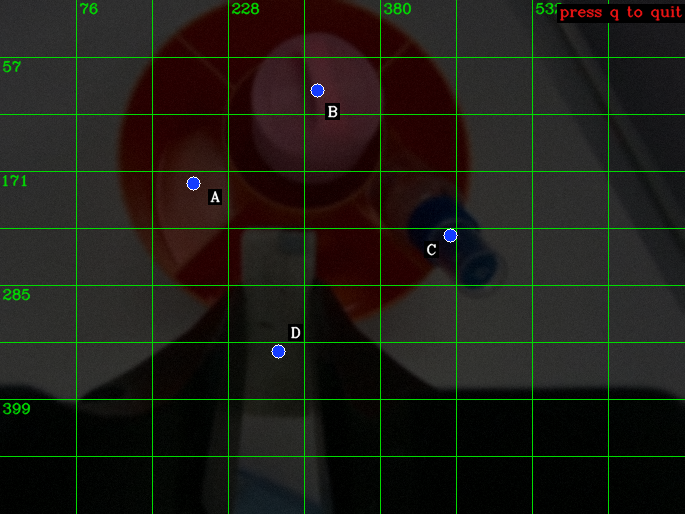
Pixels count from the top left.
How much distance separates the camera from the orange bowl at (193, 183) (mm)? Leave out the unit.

275

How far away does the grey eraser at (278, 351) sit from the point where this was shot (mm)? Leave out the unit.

143

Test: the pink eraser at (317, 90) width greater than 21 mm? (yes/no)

yes

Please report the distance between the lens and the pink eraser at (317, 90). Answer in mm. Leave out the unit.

147

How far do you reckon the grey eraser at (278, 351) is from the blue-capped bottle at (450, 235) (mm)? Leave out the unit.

70

